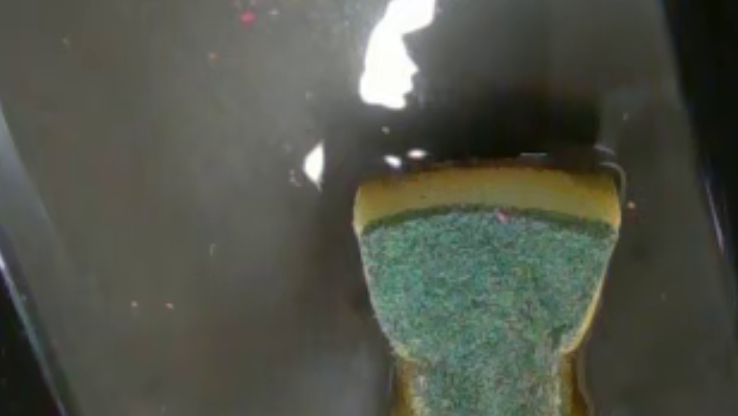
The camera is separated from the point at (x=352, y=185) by 18 cm.
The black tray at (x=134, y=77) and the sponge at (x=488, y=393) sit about 11 cm from each other.
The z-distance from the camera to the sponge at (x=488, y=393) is 16 cm.
